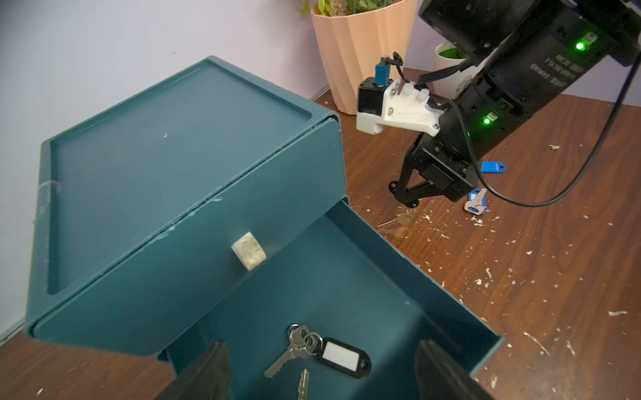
the silver key located at [303, 382] offset above or below gripper aim (wrist camera):
Down 0.118 m.
forward distance from the fingertips along the tool axis to the silver key located at [303, 382]:
0.051 m.
